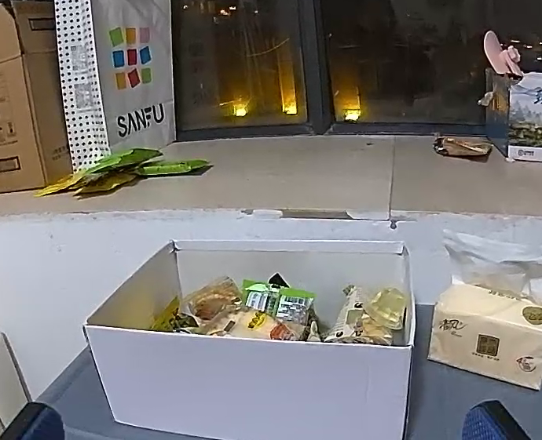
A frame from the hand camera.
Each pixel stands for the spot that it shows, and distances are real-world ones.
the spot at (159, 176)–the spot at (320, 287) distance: 17 inches
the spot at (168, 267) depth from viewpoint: 22 inches
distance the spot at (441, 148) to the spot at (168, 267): 22 inches
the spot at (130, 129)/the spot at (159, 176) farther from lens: the spot at (130, 129)
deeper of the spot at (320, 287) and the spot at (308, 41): the spot at (308, 41)
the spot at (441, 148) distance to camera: 34 inches
